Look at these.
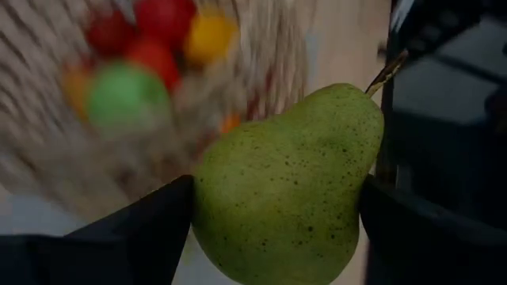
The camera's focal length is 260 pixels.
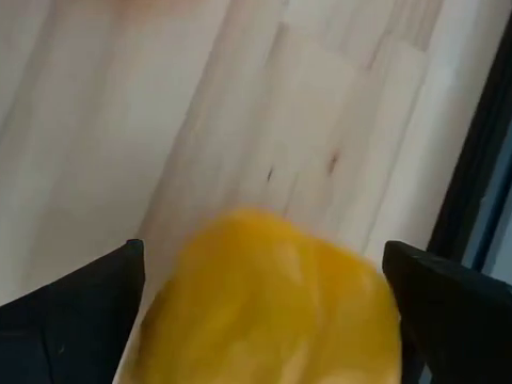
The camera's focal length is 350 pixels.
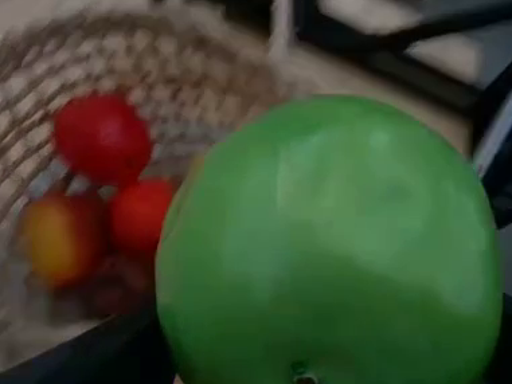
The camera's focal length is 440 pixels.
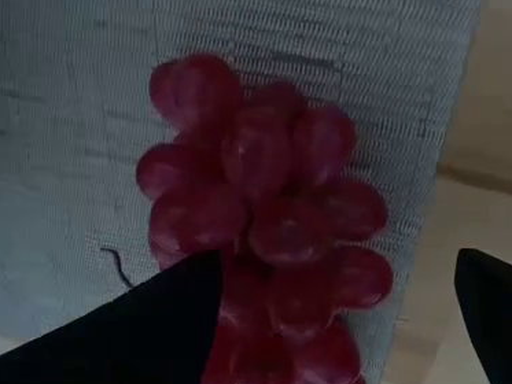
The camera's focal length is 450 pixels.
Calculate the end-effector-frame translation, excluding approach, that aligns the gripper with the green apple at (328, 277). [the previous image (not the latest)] 0.004 metres to the left, 0.025 metres up
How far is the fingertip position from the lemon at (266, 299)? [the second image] 0.015 metres
